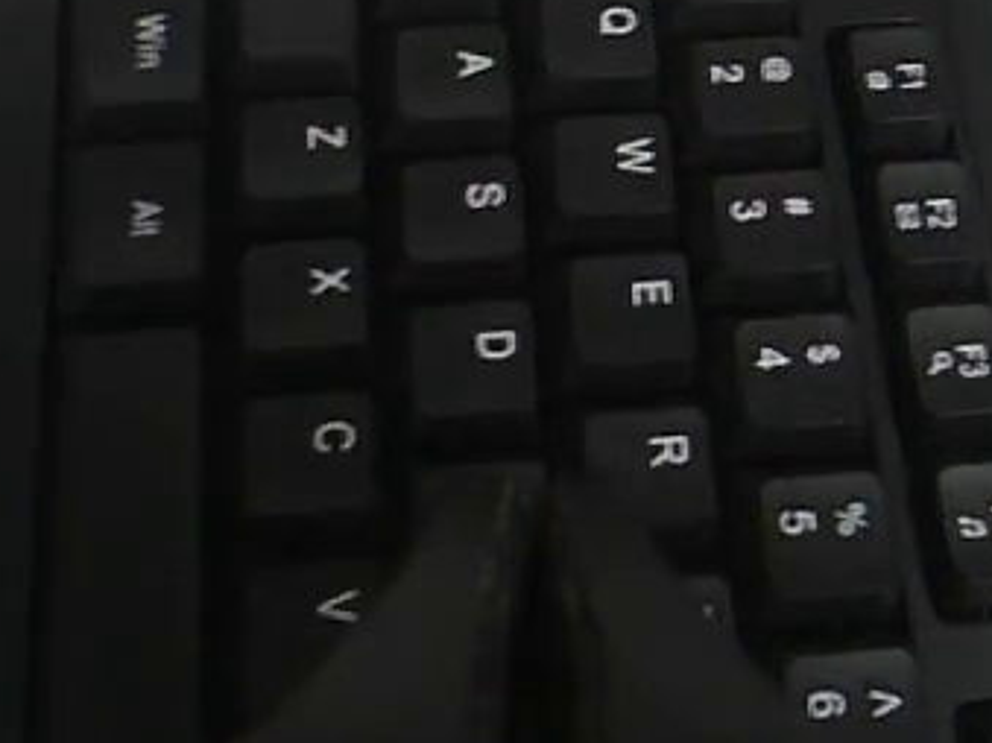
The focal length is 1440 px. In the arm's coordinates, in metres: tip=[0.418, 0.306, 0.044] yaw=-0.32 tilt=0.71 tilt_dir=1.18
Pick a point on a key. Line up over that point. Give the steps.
Key: pixel (297, 30)
Going straight down, the gripper lands at: (486, 689)
Gap right in the image ≈ -0.027 m
Gap up in the image ≈ 0.078 m
Image right, in the arm's axes = (cos(yaw), sin(yaw)) = (cos(-0.32), sin(-0.32)) = (0.949, -0.315)
Image up, in the arm's axes = (-sin(yaw), cos(yaw)) = (0.315, 0.949)
Move = gap right * image right + gap up * image up = -0.027 * (0.949, -0.315) + 0.078 * (0.315, 0.949) = (-0.001, 0.083) m
Goal = tip + move = (0.418, 0.306) + (-0.001, 0.083) = (0.417, 0.389) m
Distance to move = sqrt((-0.001)^2 + 0.083^2) = 0.083 m
Already lined up (within 0.02 m)? 0.083 >= 0.02, so no
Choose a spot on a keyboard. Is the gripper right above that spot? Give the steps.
Keyboard: pixel (387, 138)
Going straight down, the gripper lands at: (486, 689)
Gap right in the image ≈ -0.015 m
Gap up in the image ≈ 0.064 m
Image right, in the arm's axes = (cos(yaw), sin(yaw)) = (cos(-0.32), sin(-0.32)) = (0.949, -0.315)
Image up, in the arm's axes = (-sin(yaw), cos(yaw)) = (0.315, 0.949)
Move = gap right * image right + gap up * image up = -0.015 * (0.949, -0.315) + 0.064 * (0.315, 0.949) = (0.006, 0.065) m
Goal = tip + move = (0.418, 0.306) + (0.006, 0.065) = (0.424, 0.371) m
Distance to move = sqrt(0.006^2 + 0.065^2) = 0.065 m
Lined up (within 0.02 m)? 0.065 >= 0.02, so no
